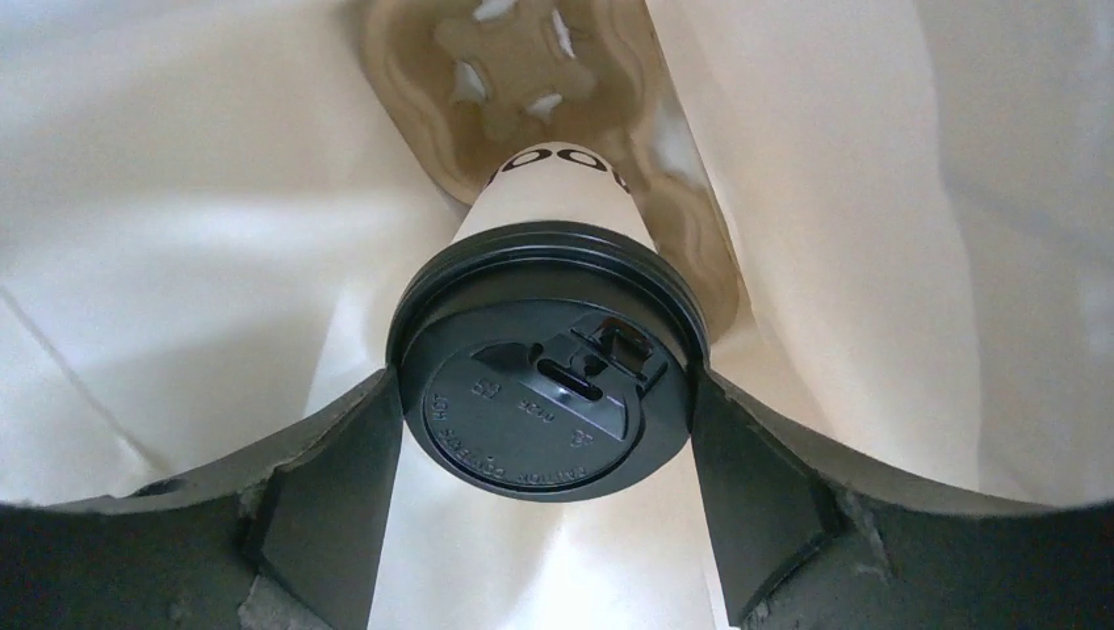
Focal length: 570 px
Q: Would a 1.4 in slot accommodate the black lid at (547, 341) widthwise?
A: no
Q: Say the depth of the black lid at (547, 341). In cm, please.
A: 13.4 cm
